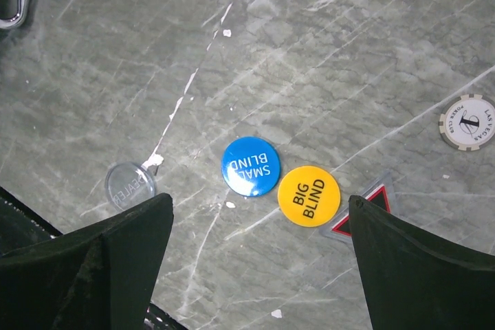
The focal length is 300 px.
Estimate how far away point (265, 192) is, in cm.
24.6
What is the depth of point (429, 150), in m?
0.220
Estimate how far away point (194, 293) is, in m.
0.281
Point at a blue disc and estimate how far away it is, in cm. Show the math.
Pixel: (250, 166)
Opposite edges: (221, 167), (280, 167)
Apparent span = 280 - 221 = 59 px
Real span: about 5.0 cm
Depth = focal length * real span / apparent span = 300 * 5.0 / 59 = 25.4 cm
